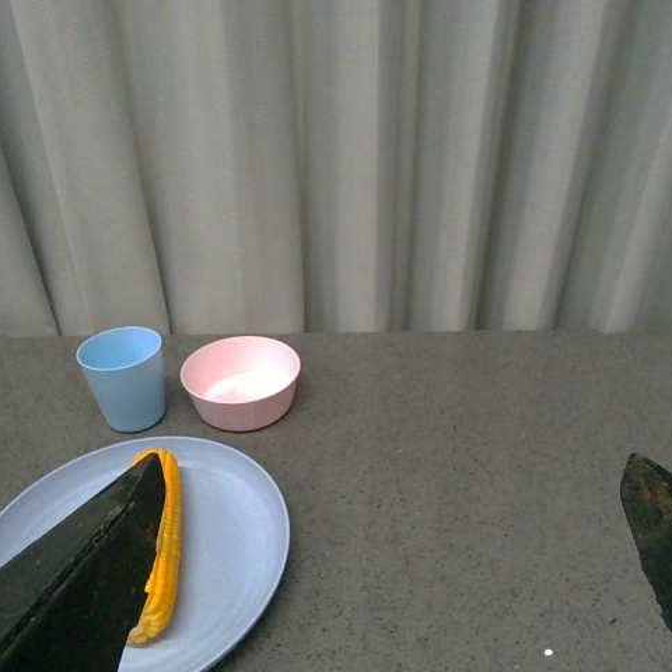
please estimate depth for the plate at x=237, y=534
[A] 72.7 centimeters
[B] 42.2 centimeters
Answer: B
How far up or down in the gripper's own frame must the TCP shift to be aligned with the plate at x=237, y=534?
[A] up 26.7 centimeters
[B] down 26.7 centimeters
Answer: B
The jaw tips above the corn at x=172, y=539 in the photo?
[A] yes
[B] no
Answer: A
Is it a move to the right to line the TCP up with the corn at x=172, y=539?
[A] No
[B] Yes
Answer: A
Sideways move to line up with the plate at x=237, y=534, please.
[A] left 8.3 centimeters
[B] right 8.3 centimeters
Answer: A
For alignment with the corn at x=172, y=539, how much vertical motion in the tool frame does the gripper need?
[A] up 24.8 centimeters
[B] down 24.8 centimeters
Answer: B
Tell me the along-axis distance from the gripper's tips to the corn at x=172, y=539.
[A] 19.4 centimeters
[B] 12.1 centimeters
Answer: A
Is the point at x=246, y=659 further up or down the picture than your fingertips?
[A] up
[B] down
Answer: B
